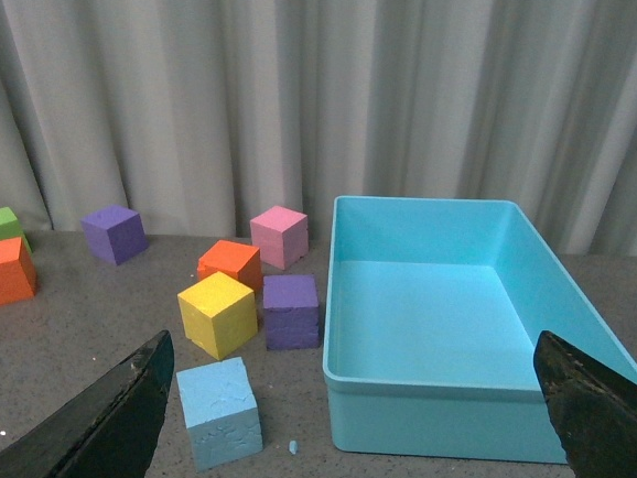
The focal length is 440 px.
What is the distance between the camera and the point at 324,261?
0.659 metres

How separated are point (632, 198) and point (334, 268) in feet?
1.685

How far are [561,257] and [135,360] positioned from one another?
71.9 centimetres

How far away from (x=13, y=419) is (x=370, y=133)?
53.9 centimetres

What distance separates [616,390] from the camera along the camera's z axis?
7.8 cm

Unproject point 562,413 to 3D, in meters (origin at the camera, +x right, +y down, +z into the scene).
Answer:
(0.050, 0.036, 0.090)

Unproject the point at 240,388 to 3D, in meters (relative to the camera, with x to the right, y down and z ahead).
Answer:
(-0.066, 0.127, 0.369)

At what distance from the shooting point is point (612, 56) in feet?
1.934

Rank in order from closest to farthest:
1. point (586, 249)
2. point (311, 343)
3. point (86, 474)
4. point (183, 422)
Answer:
1. point (86, 474)
2. point (183, 422)
3. point (311, 343)
4. point (586, 249)

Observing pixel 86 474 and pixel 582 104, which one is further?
pixel 582 104

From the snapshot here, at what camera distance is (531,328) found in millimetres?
499

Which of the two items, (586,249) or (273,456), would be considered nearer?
(273,456)

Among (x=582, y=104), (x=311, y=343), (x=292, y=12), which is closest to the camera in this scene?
(x=311, y=343)

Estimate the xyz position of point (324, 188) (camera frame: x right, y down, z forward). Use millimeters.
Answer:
(9, -80, 706)

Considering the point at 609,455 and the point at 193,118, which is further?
the point at 193,118

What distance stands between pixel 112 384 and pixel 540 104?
66.8 centimetres

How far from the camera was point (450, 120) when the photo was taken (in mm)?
638

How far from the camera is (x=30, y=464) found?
61mm

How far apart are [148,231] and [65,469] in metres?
0.730

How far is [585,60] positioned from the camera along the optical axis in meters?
0.583

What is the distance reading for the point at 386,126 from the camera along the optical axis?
25.62 inches

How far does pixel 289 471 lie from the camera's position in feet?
1.196

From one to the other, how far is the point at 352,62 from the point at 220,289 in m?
0.357
